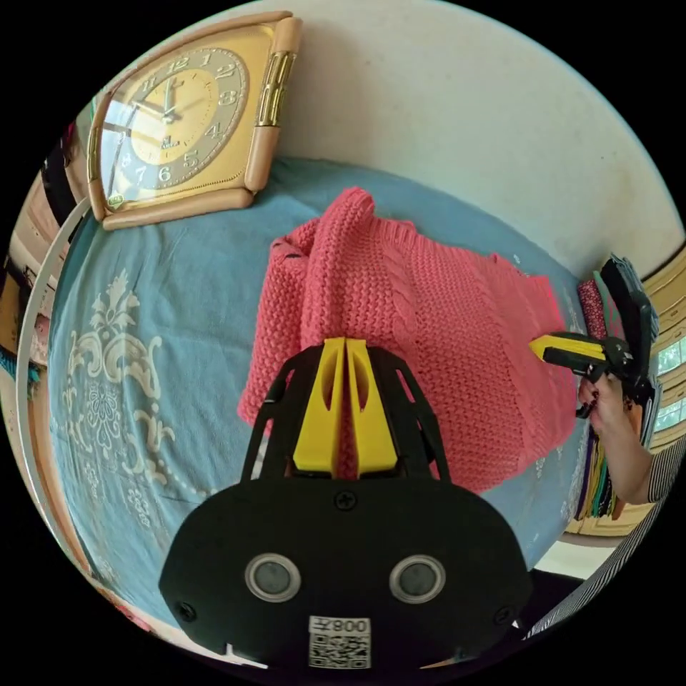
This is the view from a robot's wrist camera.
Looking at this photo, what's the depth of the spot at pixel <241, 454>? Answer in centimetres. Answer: 17.7 cm
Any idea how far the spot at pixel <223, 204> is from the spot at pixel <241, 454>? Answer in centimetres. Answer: 34.3 cm
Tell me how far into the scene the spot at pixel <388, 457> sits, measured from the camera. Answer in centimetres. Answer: 6.4 cm
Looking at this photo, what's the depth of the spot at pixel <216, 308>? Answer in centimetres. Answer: 20.8 cm
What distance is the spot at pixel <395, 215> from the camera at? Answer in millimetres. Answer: 303 mm
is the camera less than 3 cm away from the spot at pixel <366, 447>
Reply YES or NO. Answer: NO
